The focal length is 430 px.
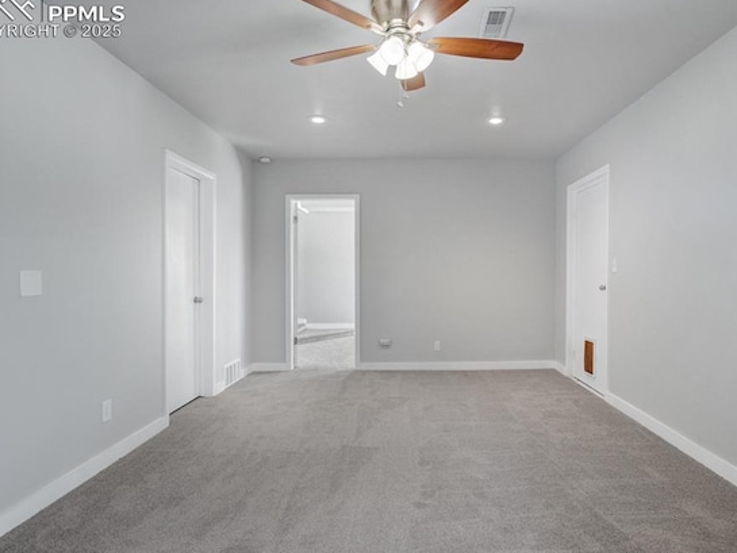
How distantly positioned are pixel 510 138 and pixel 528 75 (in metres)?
1.44

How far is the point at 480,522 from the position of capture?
201 cm

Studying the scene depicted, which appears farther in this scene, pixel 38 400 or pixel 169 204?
pixel 169 204

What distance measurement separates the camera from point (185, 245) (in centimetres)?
397

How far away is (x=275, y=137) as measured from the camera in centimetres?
434

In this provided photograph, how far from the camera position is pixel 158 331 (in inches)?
129

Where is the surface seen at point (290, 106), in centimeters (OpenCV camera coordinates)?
(-63, -138, 352)

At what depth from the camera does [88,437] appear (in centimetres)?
255

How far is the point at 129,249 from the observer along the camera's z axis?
2933 mm

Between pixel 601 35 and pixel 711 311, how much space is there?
5.74ft

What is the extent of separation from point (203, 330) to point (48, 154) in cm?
222

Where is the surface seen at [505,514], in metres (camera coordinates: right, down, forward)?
(0.67, 1.17, 2.07)

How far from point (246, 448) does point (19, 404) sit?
4.27 ft

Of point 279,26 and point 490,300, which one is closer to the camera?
point 279,26

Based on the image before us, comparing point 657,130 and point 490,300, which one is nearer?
point 657,130

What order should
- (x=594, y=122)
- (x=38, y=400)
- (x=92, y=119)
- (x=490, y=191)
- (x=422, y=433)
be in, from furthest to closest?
(x=490, y=191) → (x=594, y=122) → (x=422, y=433) → (x=92, y=119) → (x=38, y=400)

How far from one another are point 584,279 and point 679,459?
2124 millimetres

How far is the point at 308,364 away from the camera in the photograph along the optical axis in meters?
5.51

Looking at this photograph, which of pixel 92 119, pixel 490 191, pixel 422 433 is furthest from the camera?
pixel 490 191

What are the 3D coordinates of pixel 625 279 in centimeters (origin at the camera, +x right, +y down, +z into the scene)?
(215, 2, 349)

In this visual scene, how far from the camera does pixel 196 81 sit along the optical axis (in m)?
3.11

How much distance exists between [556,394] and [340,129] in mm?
3277

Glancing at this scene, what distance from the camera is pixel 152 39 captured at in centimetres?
256
